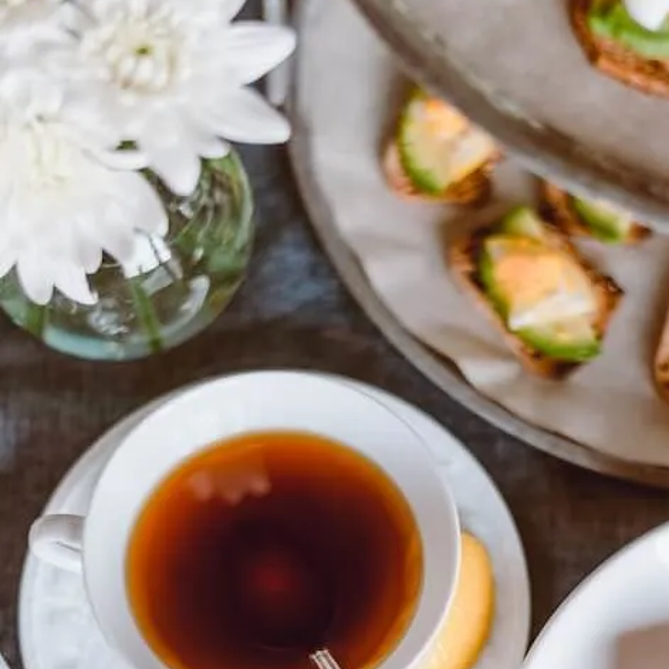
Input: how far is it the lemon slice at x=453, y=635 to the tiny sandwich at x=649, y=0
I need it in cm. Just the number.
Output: 20.1
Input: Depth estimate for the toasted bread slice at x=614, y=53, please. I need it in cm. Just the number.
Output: 61.8
